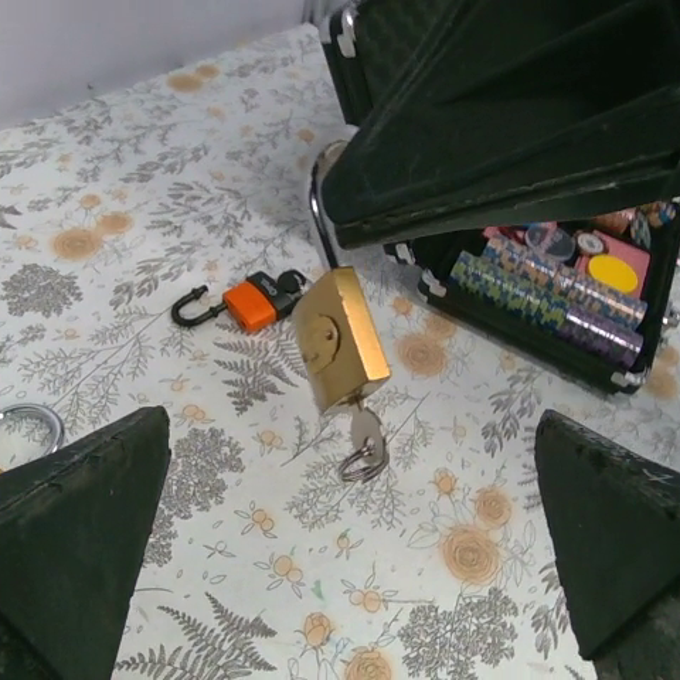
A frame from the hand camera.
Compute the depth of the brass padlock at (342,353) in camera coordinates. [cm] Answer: 15.2 cm
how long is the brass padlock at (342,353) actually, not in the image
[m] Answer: 0.034 m
